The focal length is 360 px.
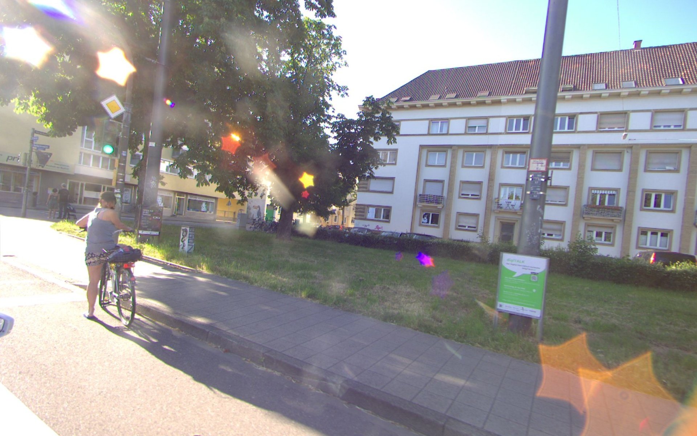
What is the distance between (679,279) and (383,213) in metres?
27.4

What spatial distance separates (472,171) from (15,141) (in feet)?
135

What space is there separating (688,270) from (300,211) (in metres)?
19.0

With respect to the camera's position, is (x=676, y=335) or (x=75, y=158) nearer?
(x=676, y=335)

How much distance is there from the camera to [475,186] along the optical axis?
36.2 metres

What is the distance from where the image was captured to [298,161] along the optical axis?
59.9 ft

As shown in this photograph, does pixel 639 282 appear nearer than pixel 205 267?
No

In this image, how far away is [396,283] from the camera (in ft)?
28.8

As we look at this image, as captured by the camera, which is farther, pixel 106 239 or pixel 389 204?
pixel 389 204

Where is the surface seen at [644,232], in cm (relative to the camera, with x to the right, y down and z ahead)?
(2825, 41, 3433)

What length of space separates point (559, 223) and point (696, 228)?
9.29 meters

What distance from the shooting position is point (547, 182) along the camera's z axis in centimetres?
541

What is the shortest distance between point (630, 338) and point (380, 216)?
34339 mm

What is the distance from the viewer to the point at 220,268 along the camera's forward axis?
26.5 ft

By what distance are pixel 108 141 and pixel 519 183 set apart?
107 feet

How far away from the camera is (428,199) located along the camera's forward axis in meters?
37.7

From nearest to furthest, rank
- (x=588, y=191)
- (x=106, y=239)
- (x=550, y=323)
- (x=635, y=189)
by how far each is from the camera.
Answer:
(x=106, y=239) < (x=550, y=323) < (x=635, y=189) < (x=588, y=191)

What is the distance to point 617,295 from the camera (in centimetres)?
1196

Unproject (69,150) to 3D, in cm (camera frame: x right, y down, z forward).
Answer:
(-2638, -699, 3365)

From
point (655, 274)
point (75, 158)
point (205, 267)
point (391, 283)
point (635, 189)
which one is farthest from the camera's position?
point (75, 158)

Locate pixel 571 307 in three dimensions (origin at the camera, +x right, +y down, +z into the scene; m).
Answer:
(5.31, 1.84, 8.56)

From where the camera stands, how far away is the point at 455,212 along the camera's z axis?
3692 centimetres

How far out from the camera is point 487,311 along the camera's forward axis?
686cm
